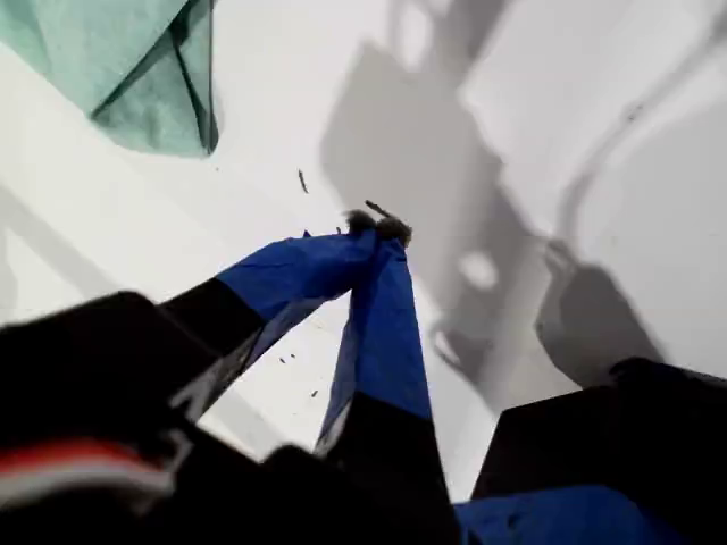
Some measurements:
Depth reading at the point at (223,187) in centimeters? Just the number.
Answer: 26.3
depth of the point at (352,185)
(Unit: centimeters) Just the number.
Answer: 23.0
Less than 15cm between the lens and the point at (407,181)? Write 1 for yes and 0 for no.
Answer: 0
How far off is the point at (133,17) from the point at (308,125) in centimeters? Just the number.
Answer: 8.9
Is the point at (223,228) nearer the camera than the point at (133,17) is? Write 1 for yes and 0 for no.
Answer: 0
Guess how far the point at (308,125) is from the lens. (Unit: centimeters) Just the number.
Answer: 22.6
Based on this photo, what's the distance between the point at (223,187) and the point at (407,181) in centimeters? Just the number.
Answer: 9.6
